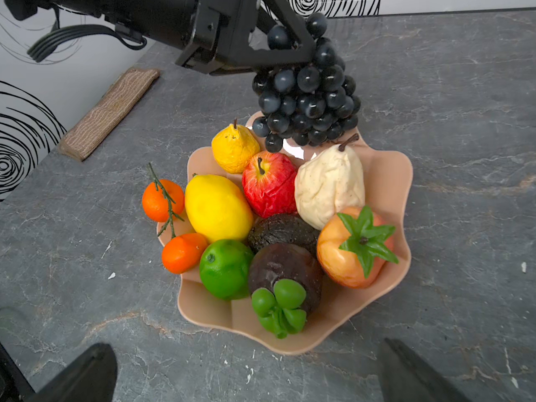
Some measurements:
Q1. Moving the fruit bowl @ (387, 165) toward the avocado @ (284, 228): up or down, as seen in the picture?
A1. down

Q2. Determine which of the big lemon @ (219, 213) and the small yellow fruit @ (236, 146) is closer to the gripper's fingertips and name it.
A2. the big lemon

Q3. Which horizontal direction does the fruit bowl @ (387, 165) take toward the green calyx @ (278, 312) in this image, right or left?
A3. left

